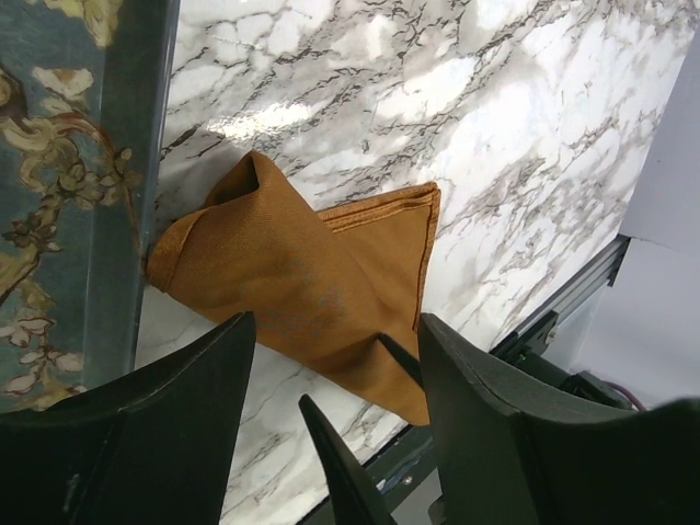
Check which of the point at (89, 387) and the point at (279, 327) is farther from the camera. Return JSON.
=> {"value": "point at (279, 327)"}
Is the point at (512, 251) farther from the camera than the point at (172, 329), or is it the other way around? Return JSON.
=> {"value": "point at (512, 251)"}
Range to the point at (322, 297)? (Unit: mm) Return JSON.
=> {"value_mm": 179}
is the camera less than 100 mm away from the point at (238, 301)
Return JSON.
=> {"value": false}
